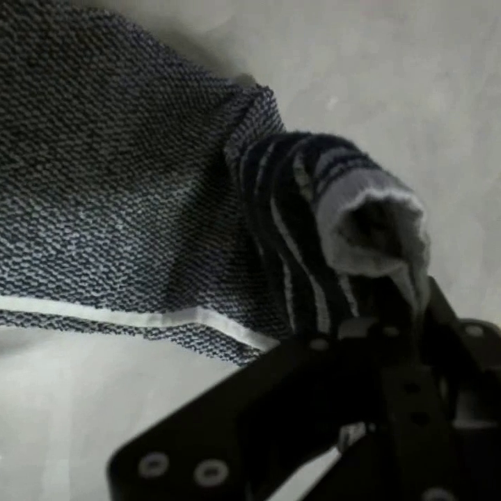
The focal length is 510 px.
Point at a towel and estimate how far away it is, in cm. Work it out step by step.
Pixel: (103, 200)
Opposite edges: (119, 333), (165, 45)
Span in pixels = sqrt((165 - 119)**2 + (333 - 45)**2) = 292 px
Physical span ~ 13.8 cm
Depth = focal length * physical span / span in pixels = 510 * 13.8 / 292 = 24.1 cm
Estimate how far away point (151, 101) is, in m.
0.235
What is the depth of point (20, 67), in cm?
20.5
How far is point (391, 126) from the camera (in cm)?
34.9
